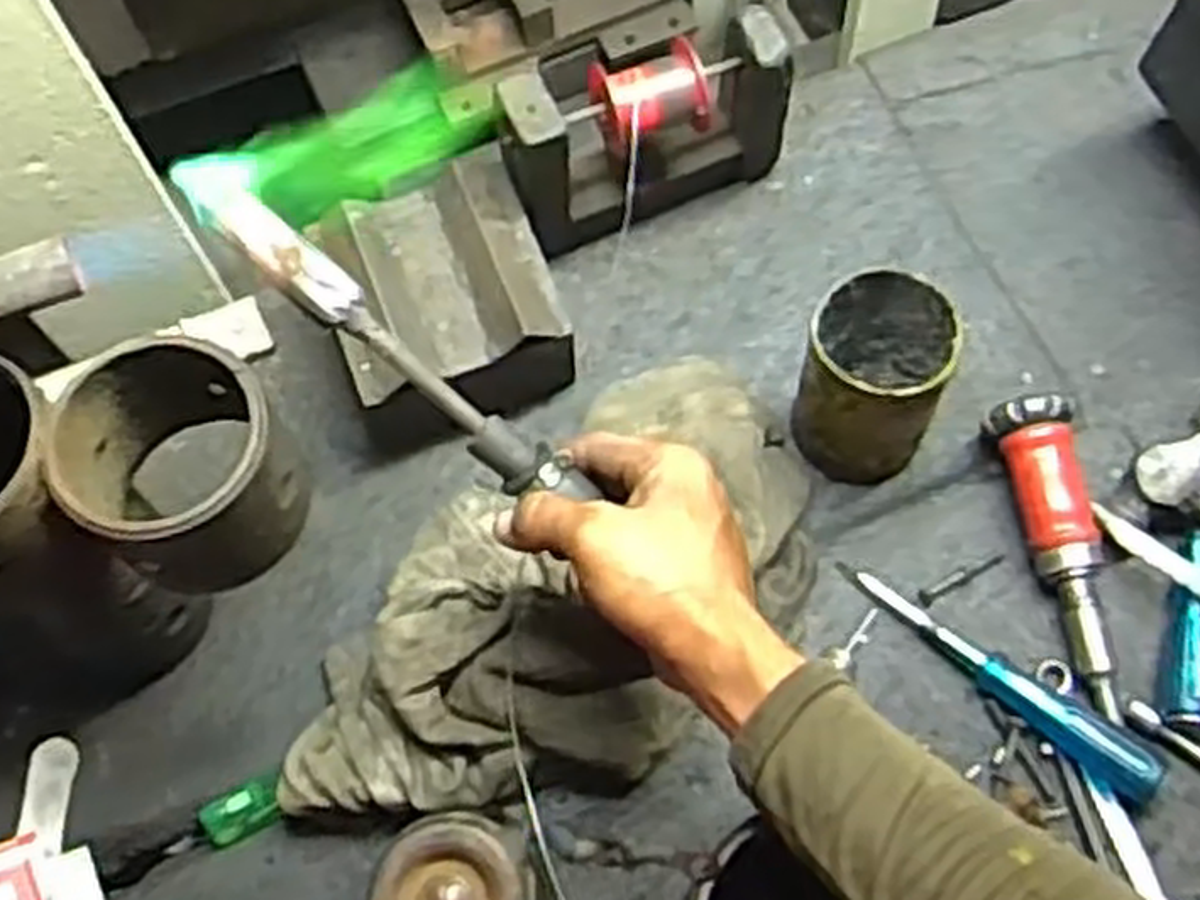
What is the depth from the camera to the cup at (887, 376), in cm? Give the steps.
Edges: (877, 267), (876, 482)
True size across the line of sight ≈ 11.6 cm
Size in the image = sqrt((877 - 876)^2 + (482 - 267)^2) = 215 px
Focal length ≈ 1300 px
Distance from the camera = focal length * true size / size in the image = 1300 * 11.6 / 215 = 70.1 cm
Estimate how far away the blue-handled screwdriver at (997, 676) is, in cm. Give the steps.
Edges: (838, 563), (1158, 788)
True size across the line of sight ≈ 20.8 cm
Size in the image = sqrt((1158 - 838)^2 + (788 - 563)^2) = 391 px
Distance from the camera = focal length * true size / size in the image = 1300 * 20.8 / 391 = 69.2 cm
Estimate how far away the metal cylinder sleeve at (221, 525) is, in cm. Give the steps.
Edges: (42, 466), (307, 466)
True size across the line of sight ≈ 11.2 cm
Size in the image = 307 - 42 = 265 px
Distance from the camera = focal length * true size / size in the image = 1300 * 11.2 / 265 = 54.9 cm
